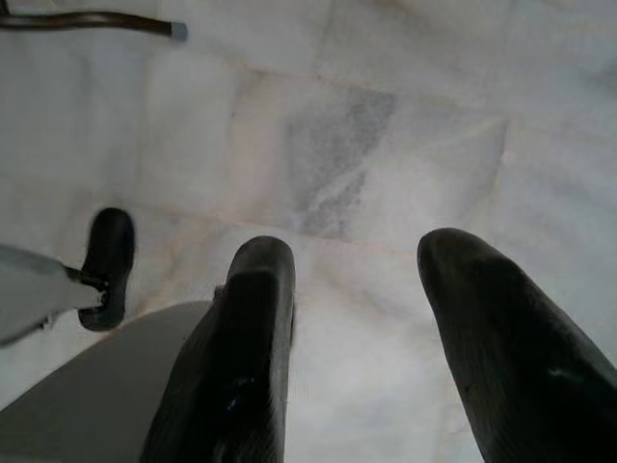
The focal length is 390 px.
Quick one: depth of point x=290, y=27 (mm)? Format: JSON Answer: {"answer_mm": 594}
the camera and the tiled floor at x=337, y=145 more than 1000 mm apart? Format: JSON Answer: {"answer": false}
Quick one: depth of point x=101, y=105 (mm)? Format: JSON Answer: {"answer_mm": 604}
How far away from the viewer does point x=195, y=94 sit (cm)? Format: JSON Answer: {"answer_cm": 60.0}
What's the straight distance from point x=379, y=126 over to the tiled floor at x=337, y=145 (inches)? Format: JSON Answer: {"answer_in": 2.7}
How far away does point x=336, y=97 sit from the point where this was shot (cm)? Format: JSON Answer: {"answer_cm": 59.7}
